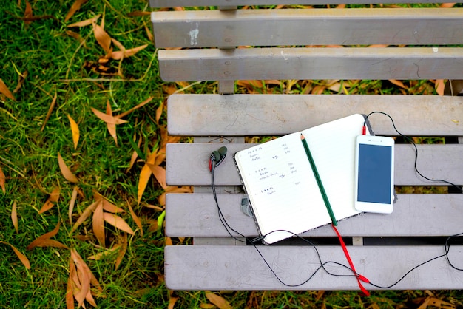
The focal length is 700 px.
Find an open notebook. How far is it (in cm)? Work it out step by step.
Location: (296, 179)
Edges: (254, 214), (367, 131)
Size in the image = √((367 − 254)² + (214 − 131)²) = 140 px
True size ≈ 26.1 cm
Depth = focal length × true size / size in the image = 700 × 26.1 / 140 = 130.5 cm
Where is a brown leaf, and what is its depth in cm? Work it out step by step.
Location: (98, 223)
Edges: (100, 200), (100, 244)
Size in the image = 244 − 200 = 44 px
True size ≈ 9.9 cm
Depth = focal length × true size / size in the image = 700 × 9.9 / 44 = 157.5 cm
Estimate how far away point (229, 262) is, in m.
1.288
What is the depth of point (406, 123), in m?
1.353
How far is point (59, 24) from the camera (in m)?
1.726
